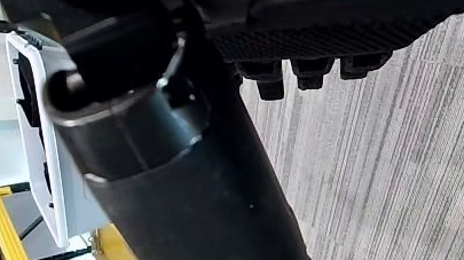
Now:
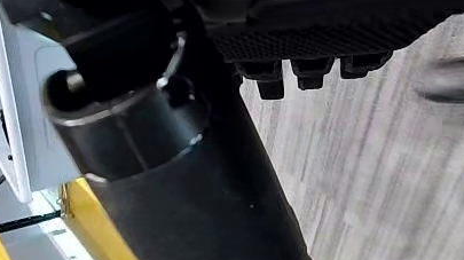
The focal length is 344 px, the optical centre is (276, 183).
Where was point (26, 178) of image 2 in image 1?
[63, 225]
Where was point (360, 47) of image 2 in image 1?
on the gripper
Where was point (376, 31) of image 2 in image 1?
on the gripper
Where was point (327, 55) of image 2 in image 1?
on the gripper
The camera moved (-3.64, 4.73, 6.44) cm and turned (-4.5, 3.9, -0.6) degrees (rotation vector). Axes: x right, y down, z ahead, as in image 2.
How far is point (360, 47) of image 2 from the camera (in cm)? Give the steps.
Same point in image 1: it moves with the camera, so can't triangulate
Depth ~ 8.3 cm
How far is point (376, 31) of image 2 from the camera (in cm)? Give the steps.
Same point in image 1: it moves with the camera, so can't triangulate
Depth ~ 7.5 cm
